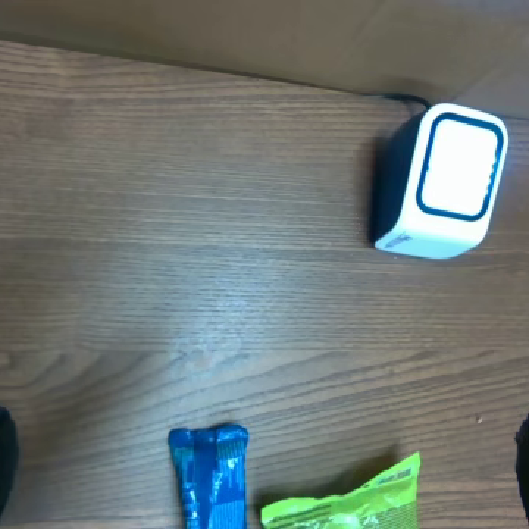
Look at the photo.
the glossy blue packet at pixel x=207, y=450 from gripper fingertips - 30 centimeters
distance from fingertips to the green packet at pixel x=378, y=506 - 35 centimeters
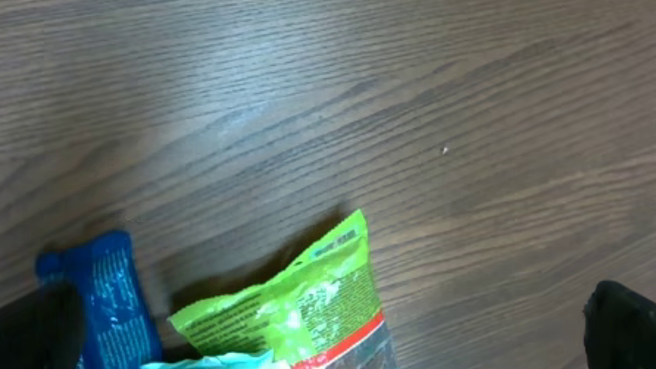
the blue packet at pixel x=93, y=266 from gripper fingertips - 25 centimeters
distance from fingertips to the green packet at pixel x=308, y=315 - 24 centimeters
